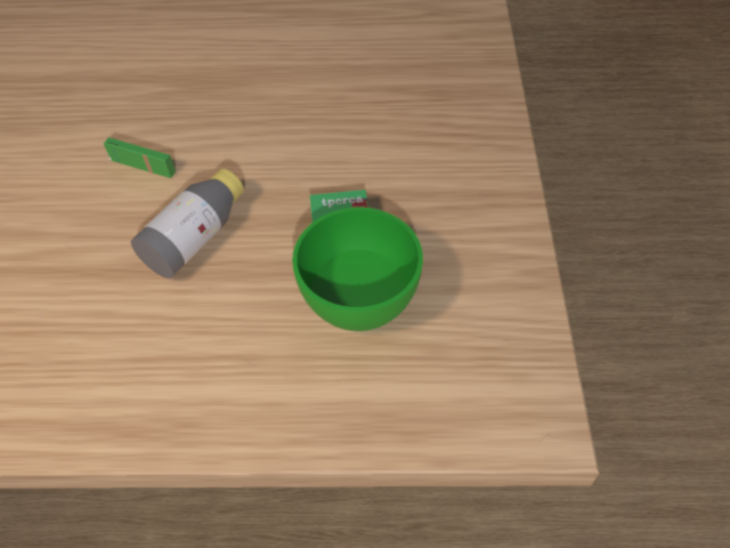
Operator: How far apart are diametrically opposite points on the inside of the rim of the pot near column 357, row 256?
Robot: 10 cm
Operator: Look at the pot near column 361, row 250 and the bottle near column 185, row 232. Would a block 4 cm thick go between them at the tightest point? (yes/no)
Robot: yes
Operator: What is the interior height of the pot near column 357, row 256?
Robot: 4 cm
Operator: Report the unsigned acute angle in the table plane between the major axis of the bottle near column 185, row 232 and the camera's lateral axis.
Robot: 57°
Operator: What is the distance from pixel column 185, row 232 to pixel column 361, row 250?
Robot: 15 cm
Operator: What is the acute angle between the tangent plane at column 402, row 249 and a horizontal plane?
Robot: 77°
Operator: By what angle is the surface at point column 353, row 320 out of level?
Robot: 83°
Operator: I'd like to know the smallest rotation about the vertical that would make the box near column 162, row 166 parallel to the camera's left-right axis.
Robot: 22°
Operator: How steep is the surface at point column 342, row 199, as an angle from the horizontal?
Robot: 0°
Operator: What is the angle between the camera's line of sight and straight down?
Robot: 36°
